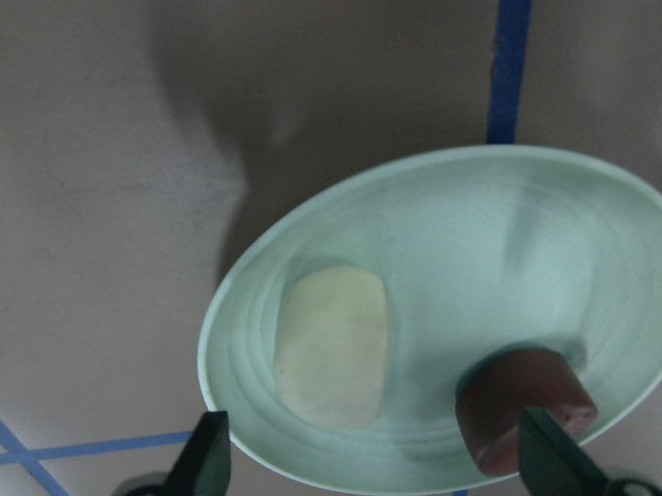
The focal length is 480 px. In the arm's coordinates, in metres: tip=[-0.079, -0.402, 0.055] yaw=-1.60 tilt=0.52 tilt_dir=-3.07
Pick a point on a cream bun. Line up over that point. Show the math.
Cream bun: pixel (333, 346)
Going straight down, the gripper lands at: (365, 381)
Gap right in the picture ~ -0.010 m
Gap up in the picture ~ 0.015 m
Picture right, in the arm's axes = (cos(yaw), sin(yaw)) = (cos(-1.60), sin(-1.60)) = (-0.029, -1.000)
Picture up, in the arm's axes = (-sin(yaw), cos(yaw)) = (1.000, -0.029)
Move = gap right * picture right + gap up * picture up = -0.010 * (-0.029, -1.000) + 0.015 * (1.000, -0.029) = (0.015, 0.010) m
New position = tip + move = (-0.079, -0.402) + (0.015, 0.010) = (-0.064, -0.392) m
Length of the move = sqrt(0.015**2 + 0.010**2) = 0.018 m
Lined up before moving (within 0.02 m)? 0.018 < 0.02, so yes
